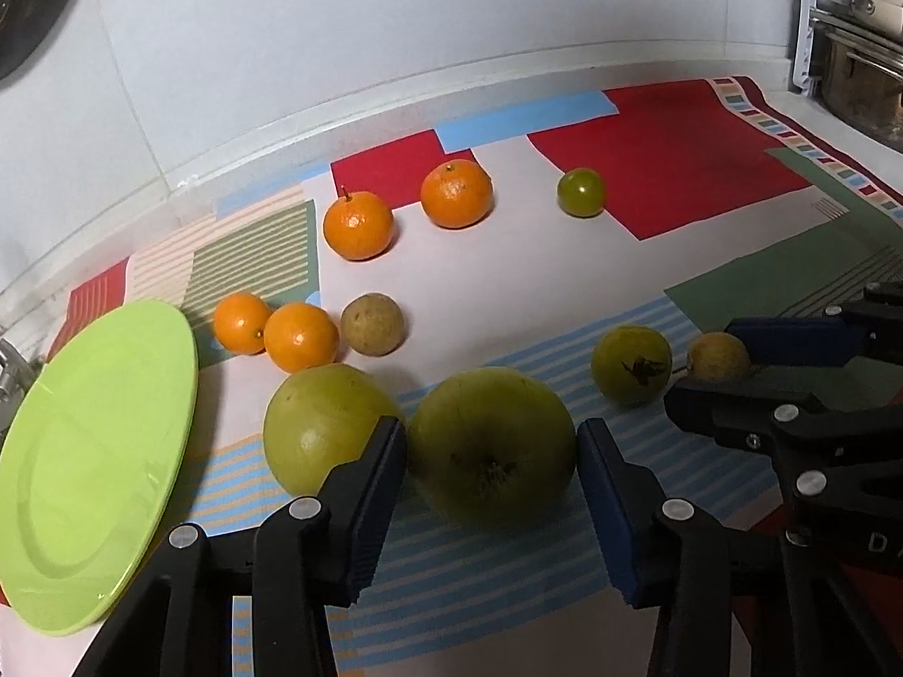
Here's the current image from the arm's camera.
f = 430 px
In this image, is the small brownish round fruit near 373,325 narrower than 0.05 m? yes
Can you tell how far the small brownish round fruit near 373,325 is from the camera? 6.9 in.
